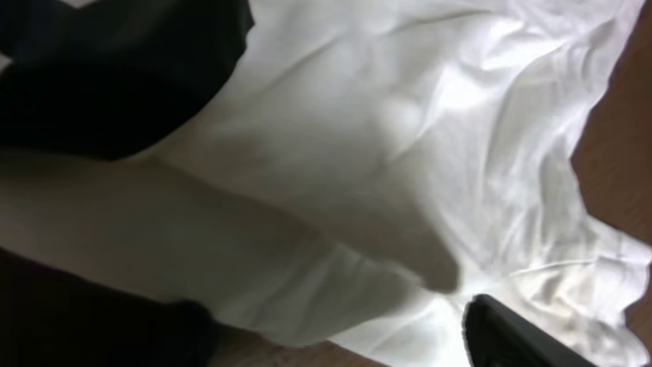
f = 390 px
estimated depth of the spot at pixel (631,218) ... 20.7 cm.
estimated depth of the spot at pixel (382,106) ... 12.3 cm.
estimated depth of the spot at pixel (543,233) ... 15.7 cm.
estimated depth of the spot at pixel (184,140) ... 9.5 cm.
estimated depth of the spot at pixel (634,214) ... 21.0 cm.
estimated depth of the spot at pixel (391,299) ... 12.7 cm.
